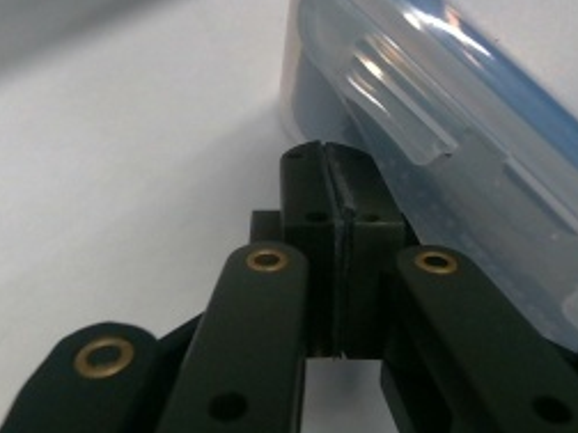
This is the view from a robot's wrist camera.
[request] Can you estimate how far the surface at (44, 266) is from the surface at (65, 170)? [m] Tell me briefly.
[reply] Roughly 0.024 m in a straight line.
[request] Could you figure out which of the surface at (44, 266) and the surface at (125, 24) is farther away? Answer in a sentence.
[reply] The surface at (125, 24) is further.
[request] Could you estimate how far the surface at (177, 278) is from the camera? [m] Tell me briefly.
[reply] Roughly 0.115 m from the viewpoint.
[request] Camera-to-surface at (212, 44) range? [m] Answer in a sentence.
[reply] I'd estimate 0.136 m.
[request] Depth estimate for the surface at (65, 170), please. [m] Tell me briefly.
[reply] 0.120 m.
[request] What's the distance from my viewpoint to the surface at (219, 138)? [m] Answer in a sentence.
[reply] Its depth is about 0.127 m.
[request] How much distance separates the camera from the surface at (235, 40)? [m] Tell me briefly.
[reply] About 0.137 m.
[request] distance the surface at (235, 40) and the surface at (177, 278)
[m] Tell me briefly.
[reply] 0.068 m or so.
